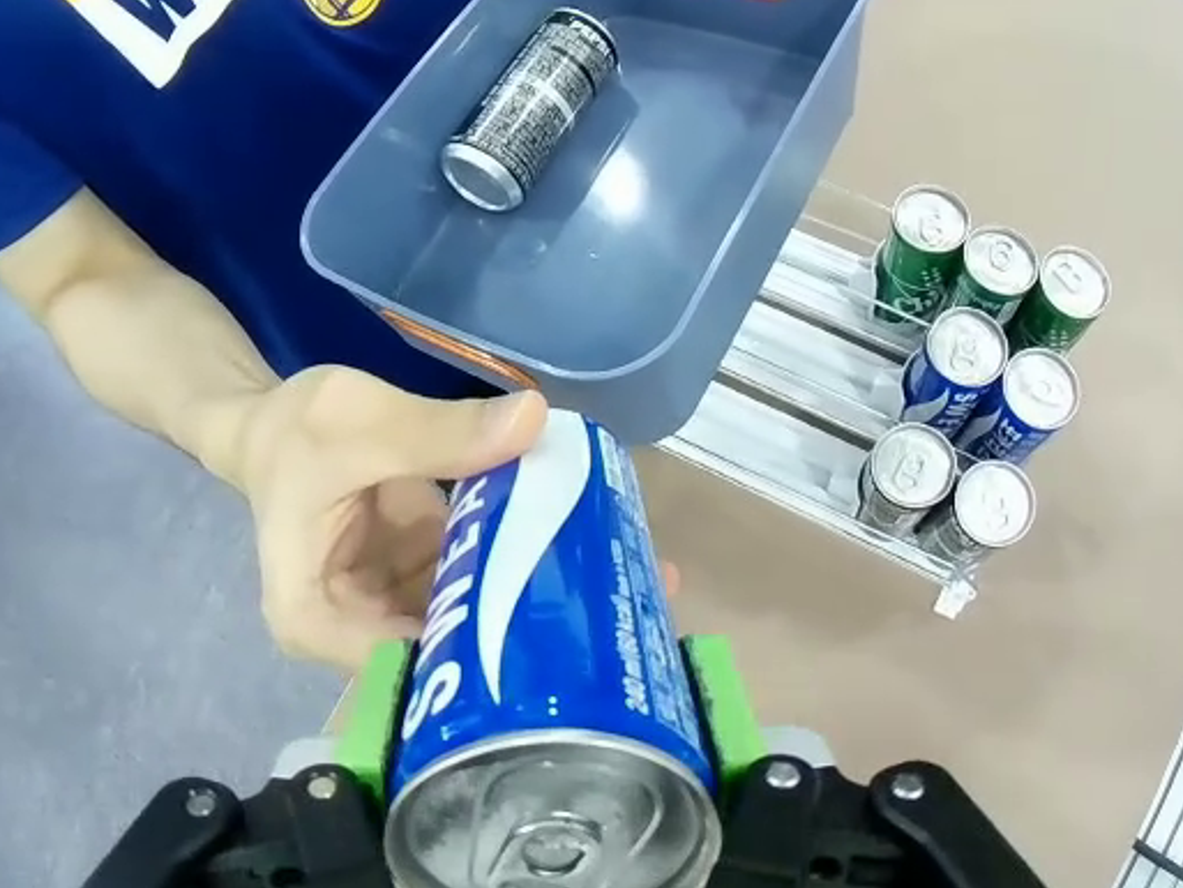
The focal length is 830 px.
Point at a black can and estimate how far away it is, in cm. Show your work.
Pixel: (531, 107)
Edge pixels: (494, 84), (566, 135)
Apparent size = sqrt((566 - 494)**2 + (135 - 84)**2) = 88 px
Physical size ~ 4.8 cm
Distance from the camera = focal length * physical size / apparent size = 830 * 4.8 / 88 = 45.3 cm
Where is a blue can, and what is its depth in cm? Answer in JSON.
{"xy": [540, 619], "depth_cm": 12.6}
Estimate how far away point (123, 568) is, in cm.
173.2
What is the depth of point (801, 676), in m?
0.555
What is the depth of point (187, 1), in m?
0.373
